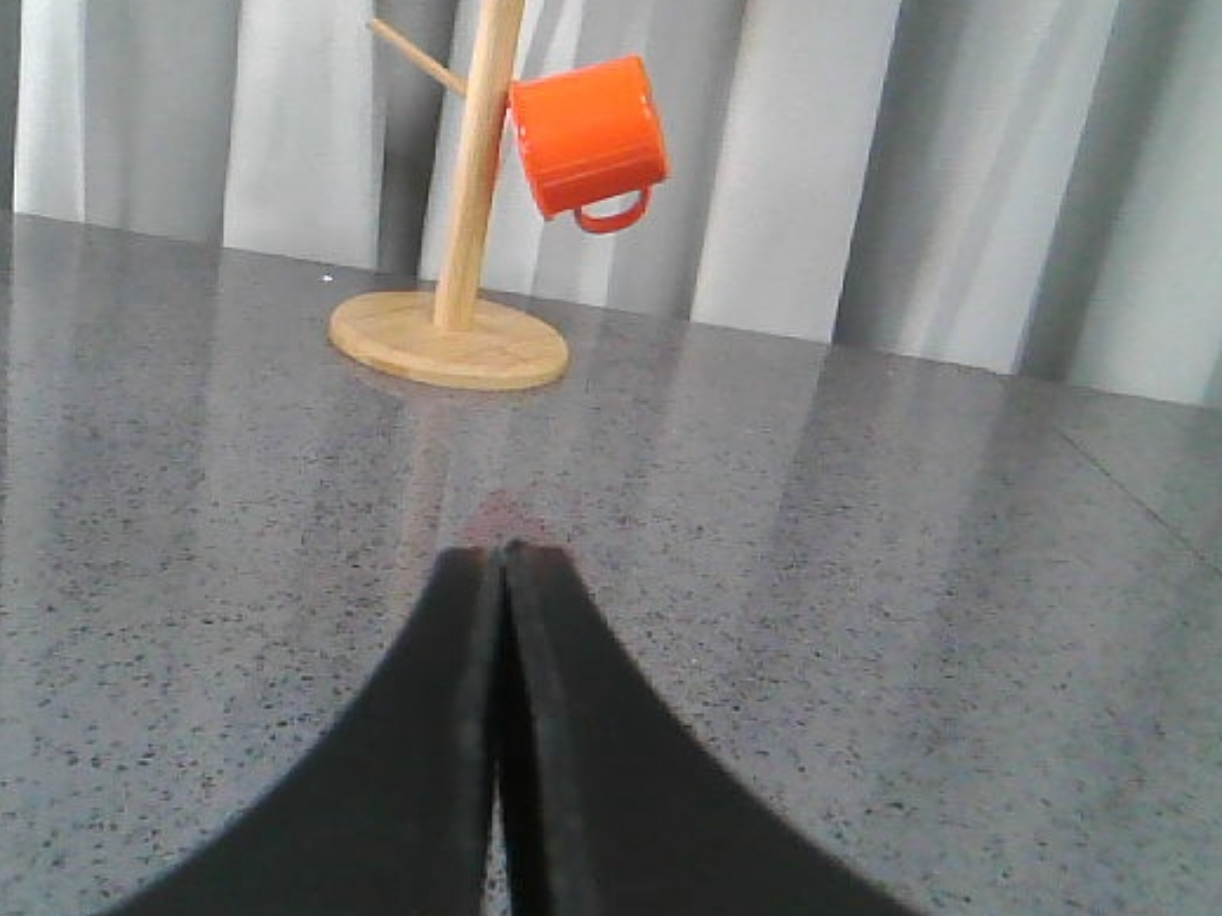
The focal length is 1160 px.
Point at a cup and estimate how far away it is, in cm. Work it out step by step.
Location: (587, 121)
Edge pixels: (525, 166), (662, 134)
Size in the image = √((662 − 525)² + (166 − 134)²) = 141 px
True size ≈ 6.9 cm
Distance = focal length × true size ÷ size in the image = 1160 × 6.9 ÷ 141 = 56.8 cm
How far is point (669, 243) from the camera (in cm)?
77.3
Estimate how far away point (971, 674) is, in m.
0.39
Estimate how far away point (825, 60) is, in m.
0.71
